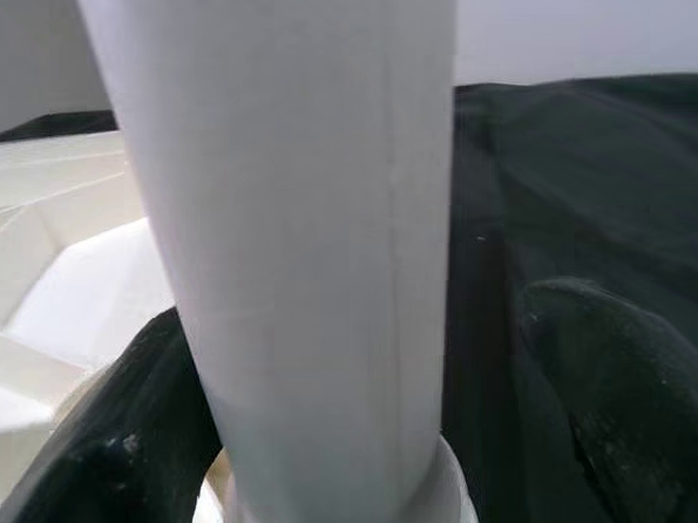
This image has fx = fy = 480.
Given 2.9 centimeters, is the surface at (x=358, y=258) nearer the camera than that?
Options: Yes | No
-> No
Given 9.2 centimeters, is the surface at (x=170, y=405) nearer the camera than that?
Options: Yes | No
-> Yes
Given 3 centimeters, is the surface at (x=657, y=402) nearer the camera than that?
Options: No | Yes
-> No
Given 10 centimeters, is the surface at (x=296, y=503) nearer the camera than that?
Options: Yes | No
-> Yes
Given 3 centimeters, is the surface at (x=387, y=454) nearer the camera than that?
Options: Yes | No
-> No
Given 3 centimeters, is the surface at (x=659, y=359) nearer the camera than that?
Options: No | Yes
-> No
